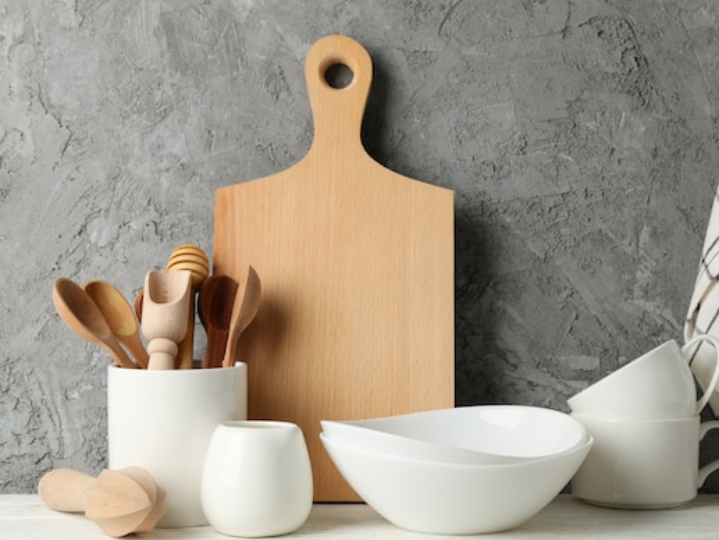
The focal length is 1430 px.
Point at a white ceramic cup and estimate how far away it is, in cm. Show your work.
Position in the image: (171, 427)
Endpoints: (157, 525), (181, 370)
Size in the image = √((181 − 157)² + (525 − 370)²) = 157 px
Real size ≈ 11.8 cm
Depth = focal length × real size / size in the image = 1430 × 11.8 / 157 = 107.5 cm
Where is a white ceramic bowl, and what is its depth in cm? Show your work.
Position in the image: (454, 487)
Endpoints: (348, 482), (559, 490)
Size in the image = √((559 − 348)² + (490 − 482)²) = 211 px
Real size ≈ 15.4 cm
Depth = focal length × real size / size in the image = 1430 × 15.4 / 211 = 104.4 cm
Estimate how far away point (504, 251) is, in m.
1.244
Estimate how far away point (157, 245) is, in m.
1.232
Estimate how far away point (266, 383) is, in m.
1.192
